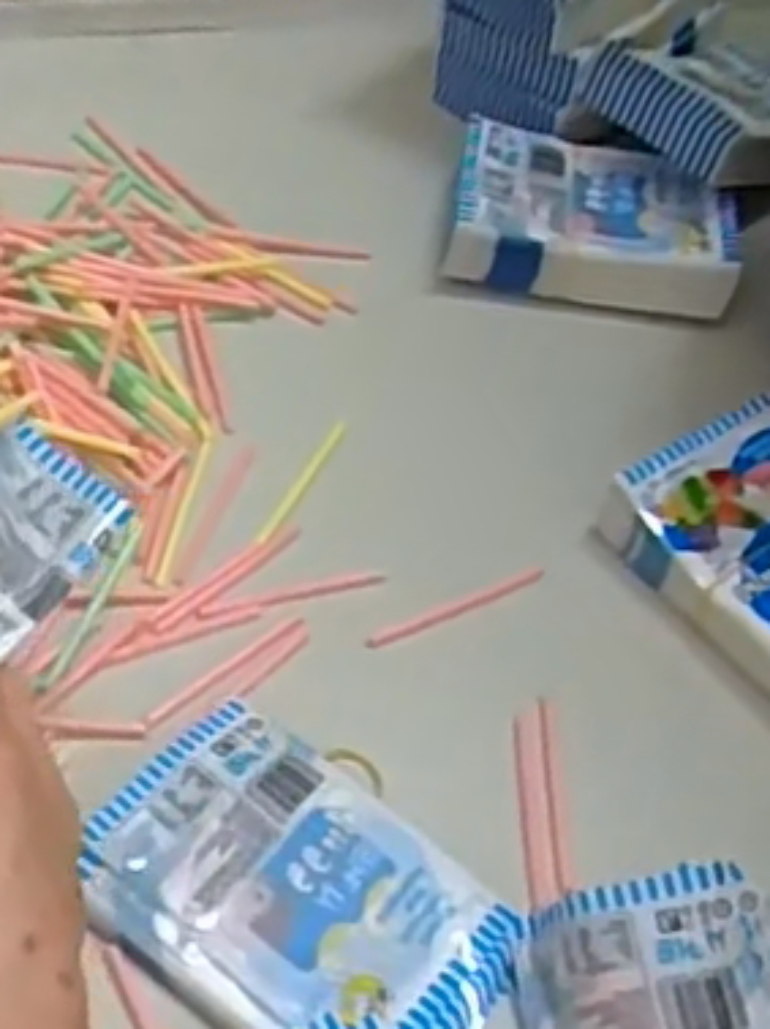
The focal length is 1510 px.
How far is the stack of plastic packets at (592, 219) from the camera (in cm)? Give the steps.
Edge pixels: (451, 202), (742, 267)
Actual size ≈ 11.5 cm
Size in the image = sqrt((742 - 451)^2 + (267 - 202)^2) = 298 px
Depth = focal length * actual size / size in the image = 1510 * 11.5 / 298 = 58.3 cm
